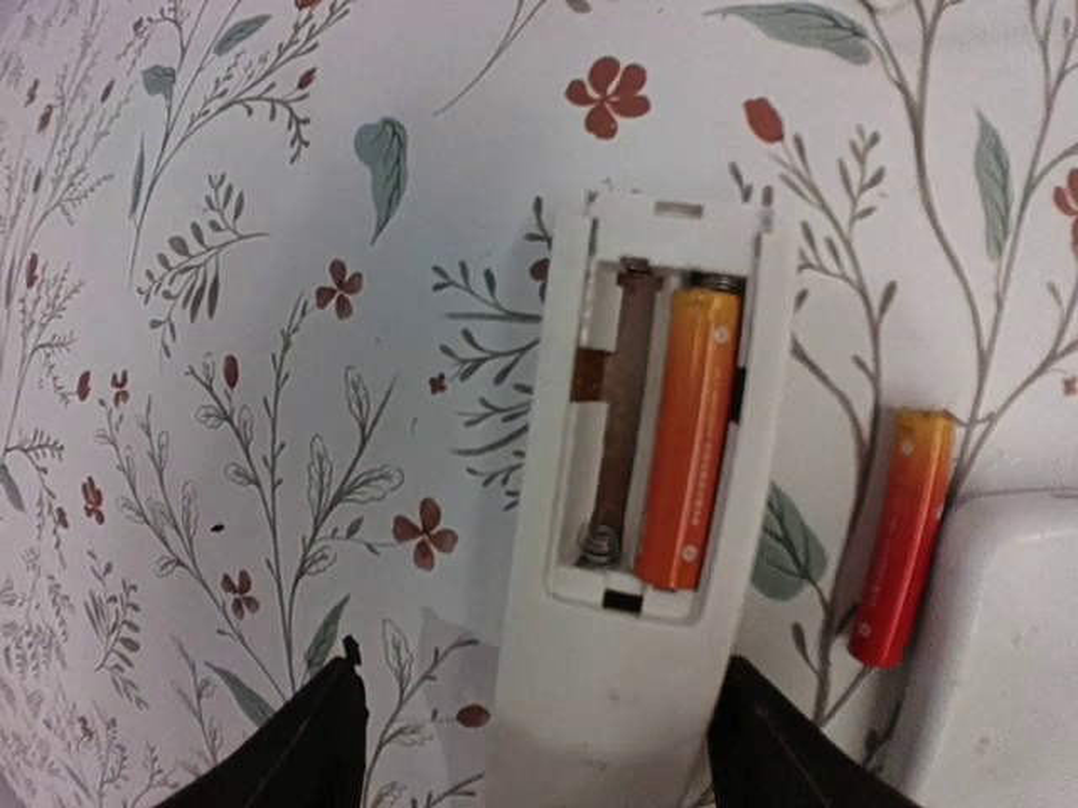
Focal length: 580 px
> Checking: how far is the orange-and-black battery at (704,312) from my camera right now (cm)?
~7.7 centimeters
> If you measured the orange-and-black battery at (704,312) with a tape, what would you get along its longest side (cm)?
~4.6 centimeters
